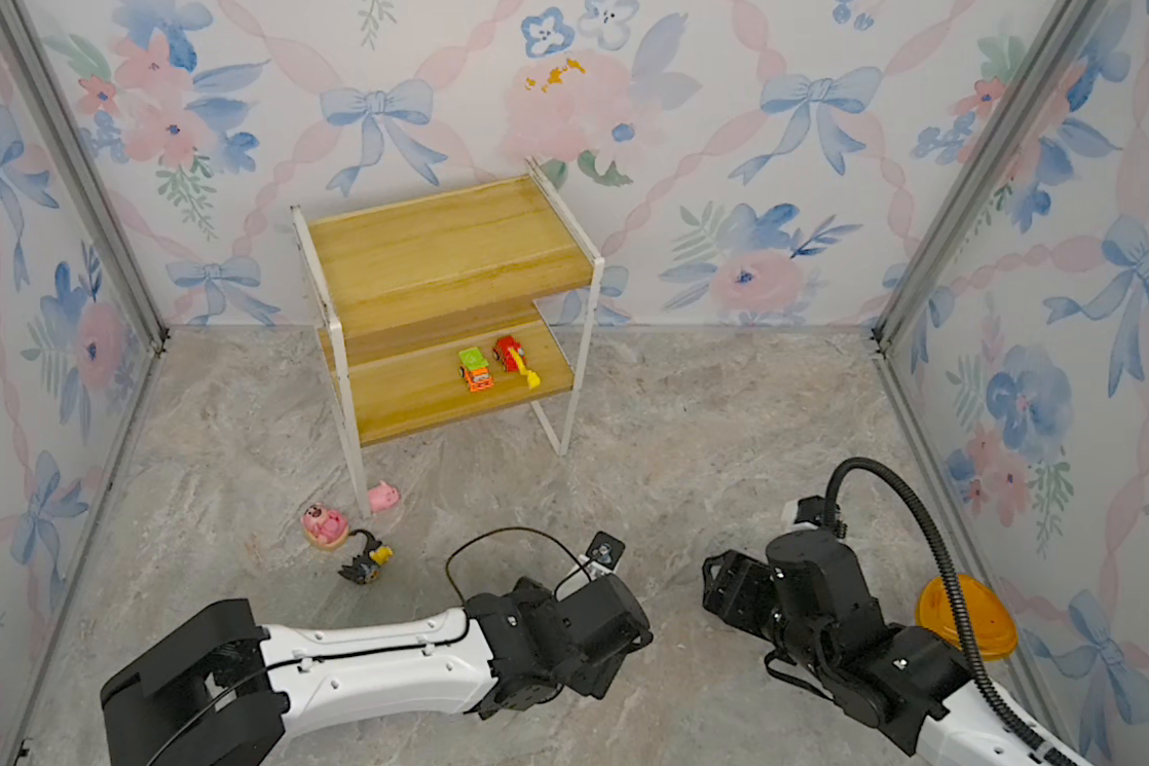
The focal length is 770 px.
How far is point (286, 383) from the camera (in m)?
1.171
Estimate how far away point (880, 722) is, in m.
0.565
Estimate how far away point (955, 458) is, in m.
1.114
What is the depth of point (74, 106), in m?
0.966
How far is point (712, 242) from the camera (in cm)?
114.4
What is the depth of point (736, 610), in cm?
73.4
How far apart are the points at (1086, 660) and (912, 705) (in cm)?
50.2
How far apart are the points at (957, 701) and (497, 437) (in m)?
0.667
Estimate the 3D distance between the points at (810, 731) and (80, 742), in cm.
80.3
